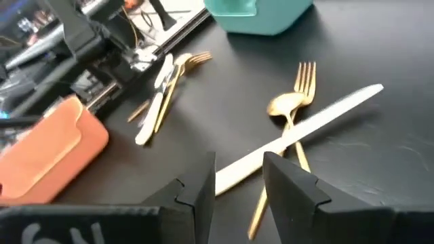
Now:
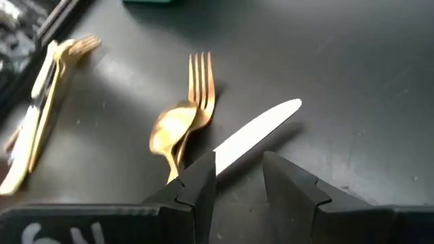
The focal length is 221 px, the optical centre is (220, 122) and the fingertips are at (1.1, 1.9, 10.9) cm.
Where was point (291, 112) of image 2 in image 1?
[372, 93]
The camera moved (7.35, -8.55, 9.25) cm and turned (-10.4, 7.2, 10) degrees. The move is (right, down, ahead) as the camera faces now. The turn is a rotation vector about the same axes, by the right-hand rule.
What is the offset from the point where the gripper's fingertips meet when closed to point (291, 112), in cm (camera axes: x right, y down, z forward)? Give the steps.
In image 1: (372, 93)
Lens distortion: small
With the camera's turn undone = (372, 93) rotated by (10.4, -7.2, -10) degrees = (330, 31)
Shift in y = 31 − 112 = -81 px
Pixels from centre = 31 − 122 = -91 px
Depth = (focal length × move down − pixels from centre × move ahead) ÷ shift = (221 × (-8.55) − (-91) × 9.25) ÷ (-81) = (-1889.55 − (-841.75)) ÷ (-81) = -1047.8 ÷ (-81) = 12.9 cm
Right of the camera = (x − centre x) × depth ÷ focal length = (291 − 220) × 12.9 ÷ 221 = 4.1 cm
Down from the camera = (y − centre y) × depth ÷ focal length = (112 − 122) × 12.9 ÷ 221 = -0.6 cm
Offset = (right, down, depth) − fingertips = (4.1, -0.6, 12.9) − (1.1, 1.9, 10.9) = (3.0, -2.5, 2.0) cm
Between the fingers? no
